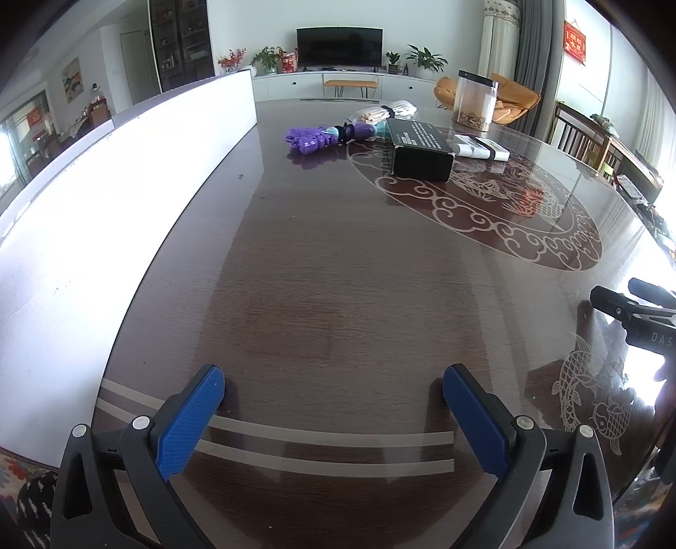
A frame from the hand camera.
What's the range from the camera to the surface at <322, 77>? 1996 mm.
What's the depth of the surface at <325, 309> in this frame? 141 mm.
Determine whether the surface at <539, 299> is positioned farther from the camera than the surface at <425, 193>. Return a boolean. False
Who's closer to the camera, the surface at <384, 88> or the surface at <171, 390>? The surface at <171, 390>.
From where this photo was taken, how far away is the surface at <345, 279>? 153 mm.
